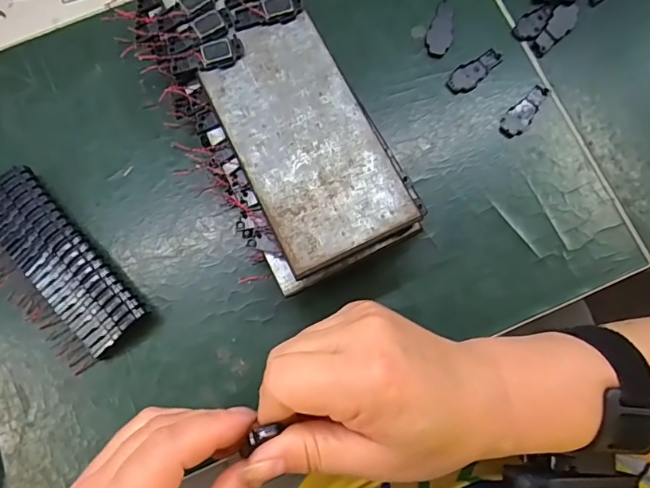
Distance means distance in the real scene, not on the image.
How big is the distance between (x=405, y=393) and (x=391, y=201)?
102mm

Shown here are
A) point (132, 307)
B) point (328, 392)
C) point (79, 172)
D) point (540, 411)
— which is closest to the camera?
point (328, 392)

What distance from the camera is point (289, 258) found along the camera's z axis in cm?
24.4

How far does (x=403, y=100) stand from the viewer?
1.037 feet

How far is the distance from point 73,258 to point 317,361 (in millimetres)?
171

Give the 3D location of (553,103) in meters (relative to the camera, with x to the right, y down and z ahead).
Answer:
(0.144, -0.089, 0.312)

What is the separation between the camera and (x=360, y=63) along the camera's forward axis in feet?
1.059

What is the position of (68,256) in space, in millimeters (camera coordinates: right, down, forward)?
(-146, 7, 282)

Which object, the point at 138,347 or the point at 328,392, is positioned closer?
the point at 328,392

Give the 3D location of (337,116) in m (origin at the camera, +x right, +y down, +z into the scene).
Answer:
(0.007, -0.067, 0.262)

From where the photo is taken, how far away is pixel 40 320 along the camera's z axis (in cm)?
28.4

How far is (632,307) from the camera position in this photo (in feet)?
3.556

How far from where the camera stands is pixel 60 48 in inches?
12.98

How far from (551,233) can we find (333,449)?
7.29 inches

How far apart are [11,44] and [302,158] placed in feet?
0.749

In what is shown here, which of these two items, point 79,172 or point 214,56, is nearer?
point 214,56

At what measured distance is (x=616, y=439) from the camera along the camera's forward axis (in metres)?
0.221

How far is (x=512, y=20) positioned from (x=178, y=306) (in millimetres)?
283

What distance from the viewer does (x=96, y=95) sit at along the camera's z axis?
32.1 cm

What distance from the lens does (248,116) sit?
0.264 metres

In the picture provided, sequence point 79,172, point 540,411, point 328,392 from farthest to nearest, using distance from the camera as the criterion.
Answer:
1. point 79,172
2. point 540,411
3. point 328,392

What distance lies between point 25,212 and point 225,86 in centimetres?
13.9

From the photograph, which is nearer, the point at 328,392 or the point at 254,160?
the point at 328,392
